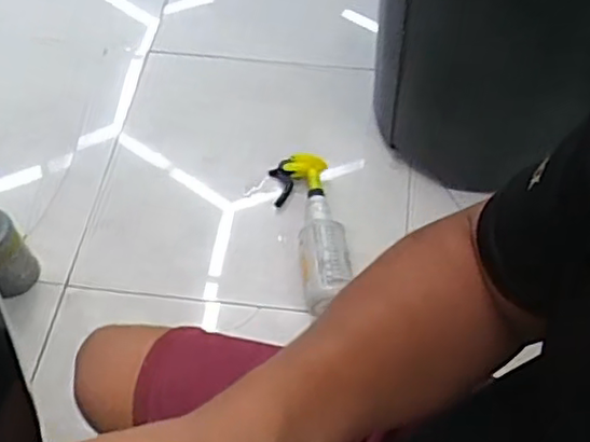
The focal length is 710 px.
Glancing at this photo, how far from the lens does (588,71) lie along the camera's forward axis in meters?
1.222

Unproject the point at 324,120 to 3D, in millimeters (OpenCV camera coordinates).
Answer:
(63, -218, 1529)

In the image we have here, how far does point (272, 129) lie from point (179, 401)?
982mm

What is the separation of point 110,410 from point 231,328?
0.571m

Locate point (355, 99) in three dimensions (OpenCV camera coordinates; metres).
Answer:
(0.130, -0.261, 1.517)

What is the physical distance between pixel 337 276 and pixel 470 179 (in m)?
0.386

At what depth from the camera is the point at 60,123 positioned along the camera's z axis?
1624 millimetres

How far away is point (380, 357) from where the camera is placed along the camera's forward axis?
37.1 centimetres

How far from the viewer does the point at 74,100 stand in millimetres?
1636

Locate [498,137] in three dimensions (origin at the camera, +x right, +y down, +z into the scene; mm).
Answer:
(381, -156, 1311)

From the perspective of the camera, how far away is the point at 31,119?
162.8 centimetres

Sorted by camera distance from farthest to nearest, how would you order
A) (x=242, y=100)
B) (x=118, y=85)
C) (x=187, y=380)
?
1. (x=118, y=85)
2. (x=242, y=100)
3. (x=187, y=380)

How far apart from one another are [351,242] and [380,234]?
5.6 centimetres

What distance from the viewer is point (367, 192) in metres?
1.307

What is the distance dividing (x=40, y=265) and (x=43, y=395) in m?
0.221

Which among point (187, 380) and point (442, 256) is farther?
point (187, 380)

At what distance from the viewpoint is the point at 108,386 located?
0.676 meters

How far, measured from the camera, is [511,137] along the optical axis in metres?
1.302

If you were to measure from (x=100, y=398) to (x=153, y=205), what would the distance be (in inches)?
26.28

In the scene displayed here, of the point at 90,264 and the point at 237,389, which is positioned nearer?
the point at 237,389

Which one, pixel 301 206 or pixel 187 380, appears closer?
pixel 187 380

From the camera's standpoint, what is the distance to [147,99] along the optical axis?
1439 mm

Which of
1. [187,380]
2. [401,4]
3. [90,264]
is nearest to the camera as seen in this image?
[187,380]
